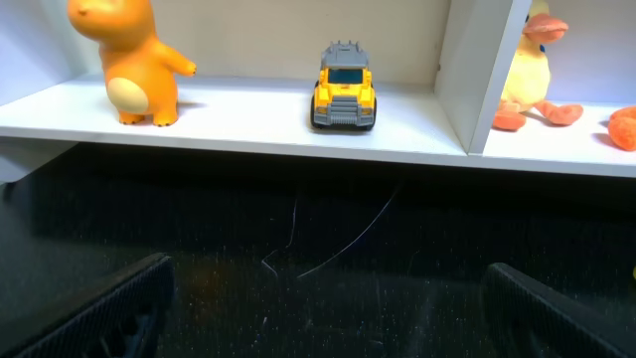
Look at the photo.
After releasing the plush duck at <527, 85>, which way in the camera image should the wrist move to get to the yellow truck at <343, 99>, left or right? left
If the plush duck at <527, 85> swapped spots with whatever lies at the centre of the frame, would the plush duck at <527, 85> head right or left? left
